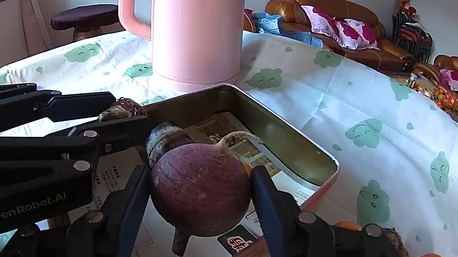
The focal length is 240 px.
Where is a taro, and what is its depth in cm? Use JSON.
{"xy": [123, 108], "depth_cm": 15.9}
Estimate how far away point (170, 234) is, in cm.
15.4
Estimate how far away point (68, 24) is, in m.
1.566
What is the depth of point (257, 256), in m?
0.130
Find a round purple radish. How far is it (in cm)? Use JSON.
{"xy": [202, 205], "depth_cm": 9.4}
